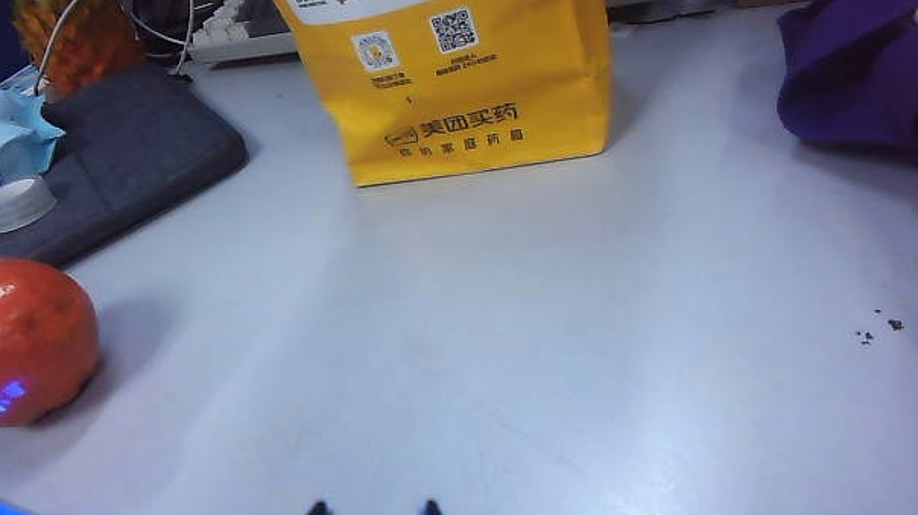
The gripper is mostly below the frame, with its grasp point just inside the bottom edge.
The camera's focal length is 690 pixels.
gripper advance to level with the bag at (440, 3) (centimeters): 27.0
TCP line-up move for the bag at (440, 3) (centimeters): right 0.3 / up 0.9
